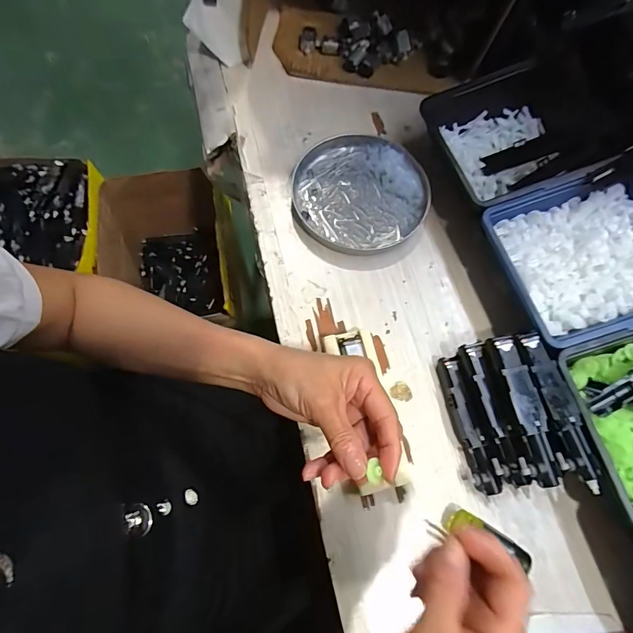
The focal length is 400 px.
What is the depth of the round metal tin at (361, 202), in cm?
44.2
